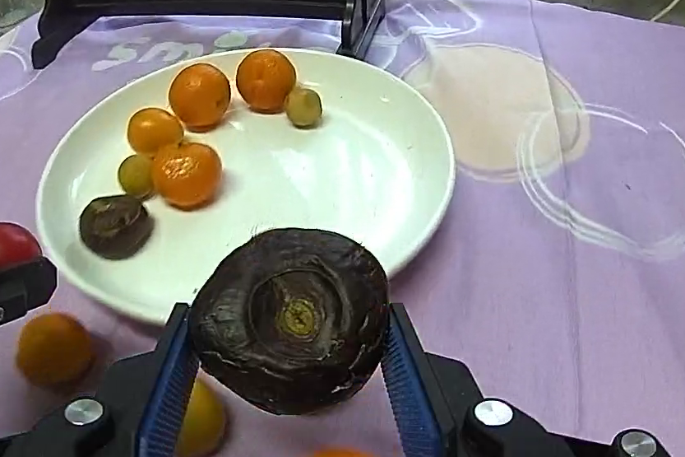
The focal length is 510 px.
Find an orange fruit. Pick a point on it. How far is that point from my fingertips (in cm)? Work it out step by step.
Where the fingertips would meet: at (294, 328), depth ≈ 12.9 cm
Orange fruit: at (198, 93), depth ≈ 34.6 cm
Forward = object depth - fingertip depth = 34.6 - 12.9 = 21.7 cm
Right of the fingertips ≈ -6.5 cm
Down from the fingertips ≈ -10.3 cm
Straight-line distance = √(forward² + right² + down²) = √(21.7² + (-6.5)² + (-10.3)²) = 24.9 cm
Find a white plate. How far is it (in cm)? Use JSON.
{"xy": [372, 174], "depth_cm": 31.6}
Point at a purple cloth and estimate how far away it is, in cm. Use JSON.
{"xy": [641, 253], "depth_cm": 24.3}
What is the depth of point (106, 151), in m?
0.346
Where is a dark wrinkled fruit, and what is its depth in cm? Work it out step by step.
Pixel: (289, 319)
Edge pixels: (241, 395), (350, 240)
Apparent size = √((350 - 241)² + (395 - 240)²) = 189 px
True size ≈ 4.4 cm
Distance = focal length × true size / apparent size = 510 × 4.4 / 189 = 11.9 cm
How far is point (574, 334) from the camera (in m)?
0.220
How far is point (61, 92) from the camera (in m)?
0.433
